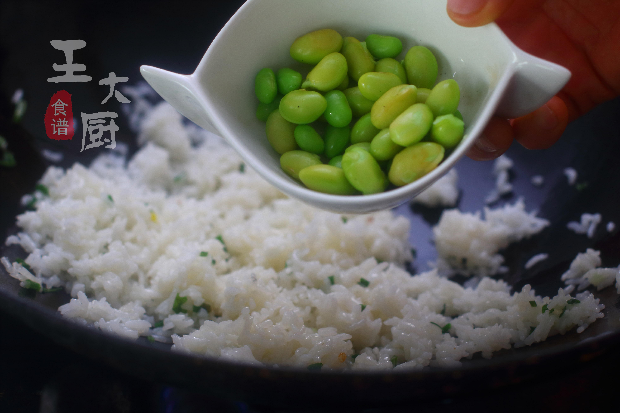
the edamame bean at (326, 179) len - 1.6 centimeters
